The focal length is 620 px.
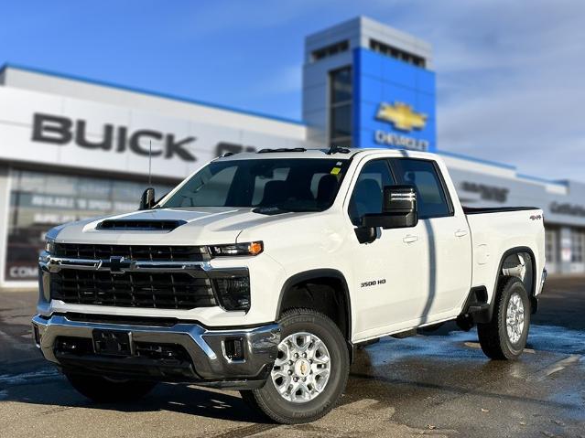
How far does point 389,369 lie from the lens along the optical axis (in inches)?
251

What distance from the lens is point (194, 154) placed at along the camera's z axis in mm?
22355

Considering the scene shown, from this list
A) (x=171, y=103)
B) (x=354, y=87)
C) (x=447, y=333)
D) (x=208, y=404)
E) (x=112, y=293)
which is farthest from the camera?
(x=354, y=87)

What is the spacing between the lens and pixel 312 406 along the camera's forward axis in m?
4.36

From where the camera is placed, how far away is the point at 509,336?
6721mm

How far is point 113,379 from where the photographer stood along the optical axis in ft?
15.4

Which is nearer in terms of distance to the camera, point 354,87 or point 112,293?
point 112,293

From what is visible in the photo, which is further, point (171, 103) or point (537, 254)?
point (171, 103)

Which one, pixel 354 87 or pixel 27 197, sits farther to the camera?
pixel 354 87

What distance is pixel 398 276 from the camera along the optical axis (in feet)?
16.9

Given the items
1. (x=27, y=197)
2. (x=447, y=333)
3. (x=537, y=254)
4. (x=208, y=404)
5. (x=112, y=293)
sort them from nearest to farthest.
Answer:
(x=112, y=293), (x=208, y=404), (x=537, y=254), (x=447, y=333), (x=27, y=197)

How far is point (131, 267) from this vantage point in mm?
4093

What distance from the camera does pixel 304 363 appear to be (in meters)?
4.35

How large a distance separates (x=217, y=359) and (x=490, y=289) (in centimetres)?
356

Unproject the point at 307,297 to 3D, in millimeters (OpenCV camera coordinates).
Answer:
(111, 597, 4696)

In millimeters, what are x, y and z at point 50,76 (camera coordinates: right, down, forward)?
(-8343, -4931, 21350)

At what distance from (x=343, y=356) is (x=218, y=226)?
1351 millimetres

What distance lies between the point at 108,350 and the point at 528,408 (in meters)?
3.23

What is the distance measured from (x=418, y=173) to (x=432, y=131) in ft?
99.2

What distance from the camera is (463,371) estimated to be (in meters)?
6.23

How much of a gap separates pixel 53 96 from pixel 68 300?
53.5ft

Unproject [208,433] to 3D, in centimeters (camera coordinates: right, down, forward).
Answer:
(-57, 146, 419)

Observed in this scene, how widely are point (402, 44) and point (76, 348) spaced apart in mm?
35388
